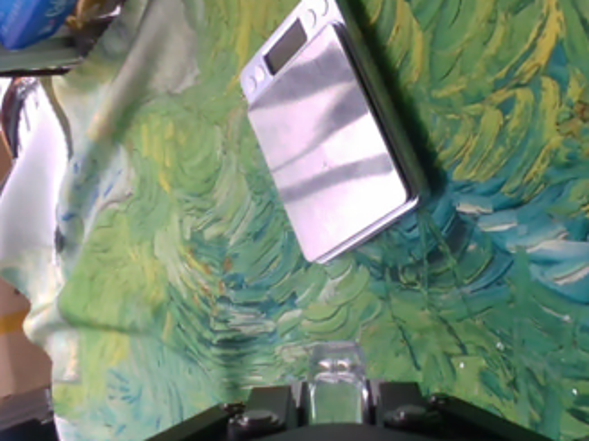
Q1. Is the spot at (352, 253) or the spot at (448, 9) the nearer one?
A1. the spot at (448, 9)

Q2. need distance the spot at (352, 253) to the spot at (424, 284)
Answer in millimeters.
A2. about 59 mm

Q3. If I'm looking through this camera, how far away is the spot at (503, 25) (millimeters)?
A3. about 332 mm

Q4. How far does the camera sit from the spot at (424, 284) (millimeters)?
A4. about 406 mm

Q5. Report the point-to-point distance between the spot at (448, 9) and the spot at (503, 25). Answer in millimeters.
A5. about 32 mm

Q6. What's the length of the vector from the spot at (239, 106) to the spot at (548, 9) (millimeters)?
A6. about 242 mm

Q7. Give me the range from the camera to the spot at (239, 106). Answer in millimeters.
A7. about 513 mm

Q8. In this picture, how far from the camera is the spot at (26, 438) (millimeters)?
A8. about 2292 mm

